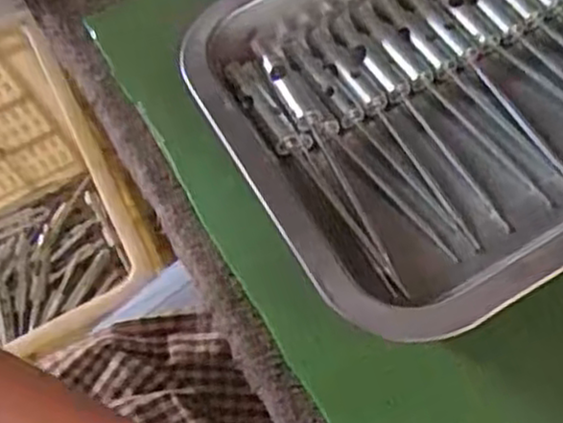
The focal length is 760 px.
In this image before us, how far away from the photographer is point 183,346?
18.02 inches

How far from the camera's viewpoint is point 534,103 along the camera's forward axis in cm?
33.6

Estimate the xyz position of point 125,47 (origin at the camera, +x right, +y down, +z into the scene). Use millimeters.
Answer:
(-82, -88, 421)

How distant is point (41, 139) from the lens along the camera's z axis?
964 millimetres

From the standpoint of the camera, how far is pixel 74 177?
1.028 meters

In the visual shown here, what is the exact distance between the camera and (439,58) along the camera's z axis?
350mm

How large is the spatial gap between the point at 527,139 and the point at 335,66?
93mm

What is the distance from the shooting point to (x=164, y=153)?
36.0 centimetres

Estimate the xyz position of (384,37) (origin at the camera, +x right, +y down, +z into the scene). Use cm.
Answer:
(4.9, -8.0, 35.2)

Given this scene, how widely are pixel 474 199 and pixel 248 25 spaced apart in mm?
132

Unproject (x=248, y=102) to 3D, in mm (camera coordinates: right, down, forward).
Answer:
(-13, -47, 331)

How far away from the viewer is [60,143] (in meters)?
0.984

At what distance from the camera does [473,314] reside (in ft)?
0.848

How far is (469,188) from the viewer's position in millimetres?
319
